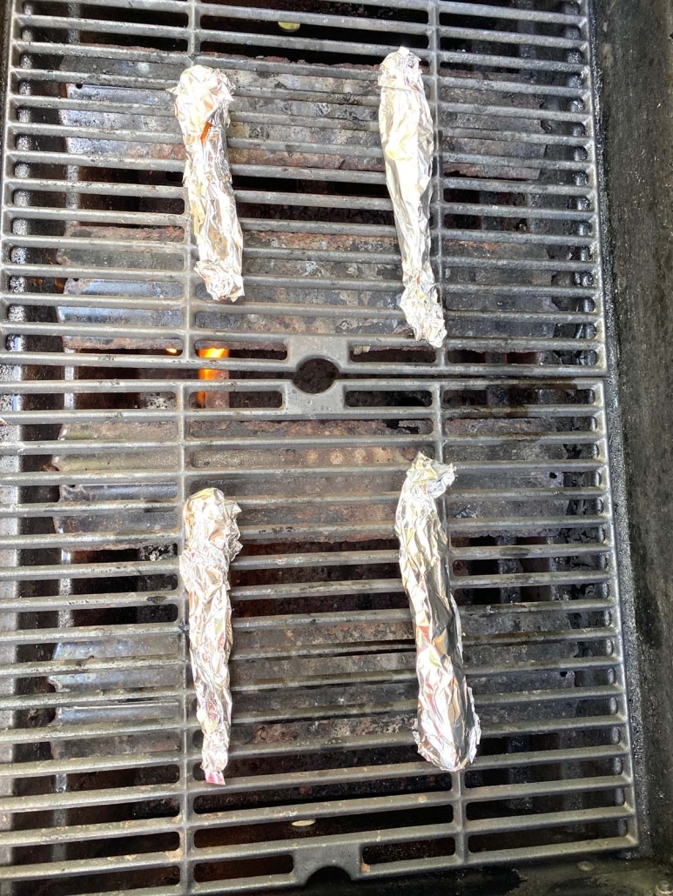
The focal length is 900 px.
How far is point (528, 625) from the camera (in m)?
0.683
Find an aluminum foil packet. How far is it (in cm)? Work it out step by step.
Location: (435, 622)
Edge pixels: (419, 452), (451, 770)
Apparent size = sqrt((451 - 419)**2 + (770 - 452)**2) = 320 px
True size ~ 22.5 cm
Distance from the camera = focal length * true size / apparent size = 900 * 22.5 / 320 = 63.3 cm
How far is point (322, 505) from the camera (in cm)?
65.7
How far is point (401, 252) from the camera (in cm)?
66.9
